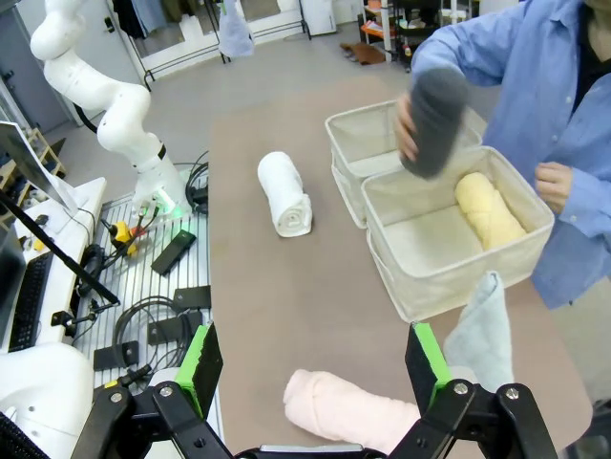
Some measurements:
[request] how far the pink towel near x=348, y=413 from point x=259, y=119
Reply in plain English.
[reply] The Euclidean distance from the pink towel near x=348, y=413 to point x=259, y=119 measures 90.3 centimetres.
[request] what is distance of the cone-shaped grey-green towel near x=483, y=335 to the camera
Reply in plain English.
[reply] Along the camera's viewing axis, the cone-shaped grey-green towel near x=483, y=335 is 38.6 centimetres out.
[request] Nearer to camera: point x=234, y=179, or point x=383, y=218? Reply in plain English.
[reply] Point x=234, y=179 and point x=383, y=218 differ in depth, and the closer of them is point x=383, y=218.
[request] Are the camera and point x=588, y=105 separated by more than 30 centimetres? Return a boolean.
[reply] True
